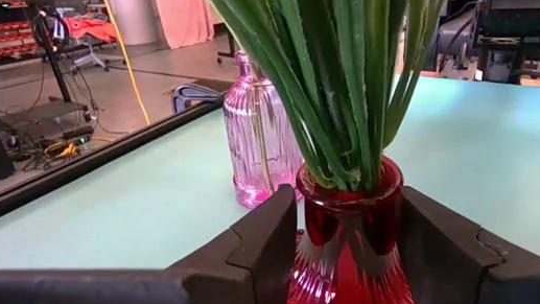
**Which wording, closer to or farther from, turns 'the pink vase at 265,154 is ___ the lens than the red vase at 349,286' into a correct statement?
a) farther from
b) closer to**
a

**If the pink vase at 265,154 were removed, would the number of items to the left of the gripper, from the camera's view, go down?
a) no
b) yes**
b

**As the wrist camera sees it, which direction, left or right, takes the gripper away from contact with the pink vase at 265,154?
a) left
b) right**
b

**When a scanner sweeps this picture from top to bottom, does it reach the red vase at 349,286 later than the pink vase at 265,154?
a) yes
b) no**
a

